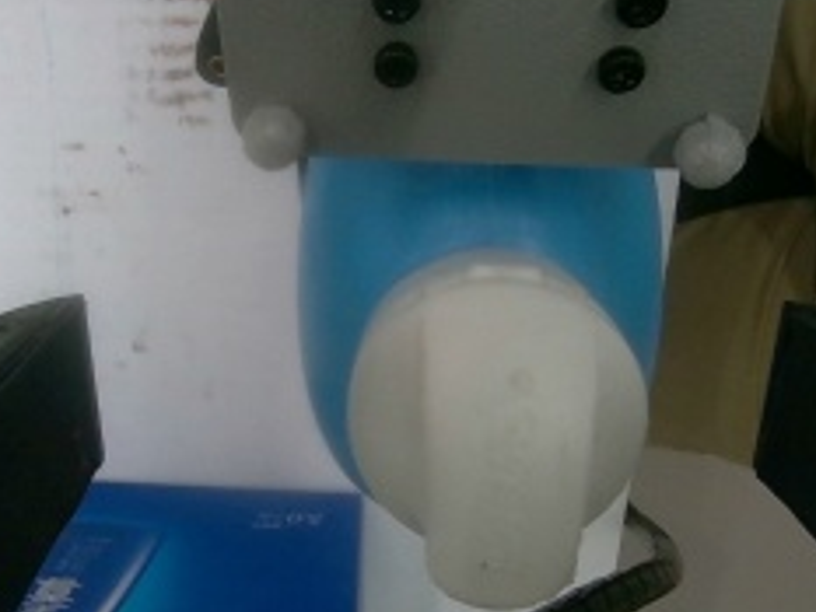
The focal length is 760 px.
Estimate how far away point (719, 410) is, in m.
0.48
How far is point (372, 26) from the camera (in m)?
0.08
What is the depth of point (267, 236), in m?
0.37
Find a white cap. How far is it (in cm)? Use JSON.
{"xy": [495, 382], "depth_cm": 7.9}
